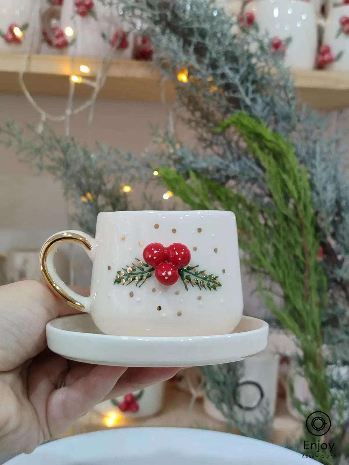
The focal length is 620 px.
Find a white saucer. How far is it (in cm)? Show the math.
Position in the image: (152, 348)
Edges: (48, 343), (264, 347)
Size in the image = sqrt((264 - 48)**2 + (347 - 343)**2) = 216 px
Actual size ~ 11.1 cm
Depth = focal length * actual size / size in the image = 620 * 11.1 / 216 = 31.9 cm
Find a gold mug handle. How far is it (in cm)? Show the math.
Position in the image: (51, 269)
Edges: (62, 231), (70, 306)
Size in the image = sqrt((70 - 62)**2 + (306 - 231)**2) = 75 px
Actual size ~ 4.7 cm
Depth = focal length * actual size / size in the image = 620 * 4.7 / 75 = 38.9 cm
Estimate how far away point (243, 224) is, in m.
0.464
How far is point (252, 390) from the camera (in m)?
0.562
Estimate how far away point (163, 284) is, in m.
0.347
